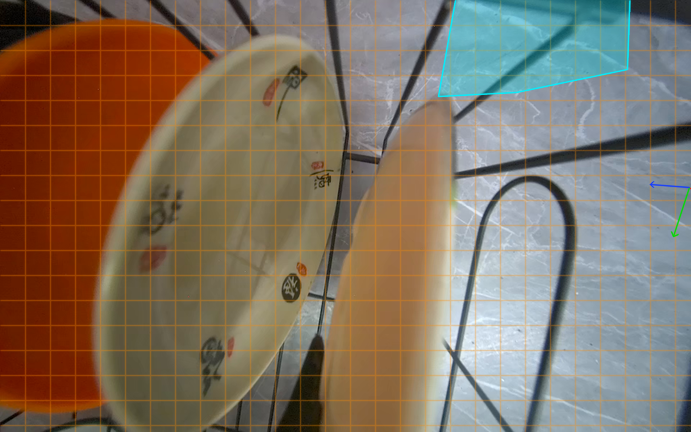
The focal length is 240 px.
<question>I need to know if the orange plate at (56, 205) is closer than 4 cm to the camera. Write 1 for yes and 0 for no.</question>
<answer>0</answer>
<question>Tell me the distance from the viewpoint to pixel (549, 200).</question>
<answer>18.4 cm</answer>
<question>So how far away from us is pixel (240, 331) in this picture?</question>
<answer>12.4 cm</answer>
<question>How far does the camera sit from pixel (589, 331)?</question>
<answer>18.7 cm</answer>
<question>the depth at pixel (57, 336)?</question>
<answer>8.5 cm</answer>
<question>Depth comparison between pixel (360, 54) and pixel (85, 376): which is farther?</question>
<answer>pixel (360, 54)</answer>
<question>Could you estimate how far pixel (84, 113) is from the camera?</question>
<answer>8.2 cm</answer>
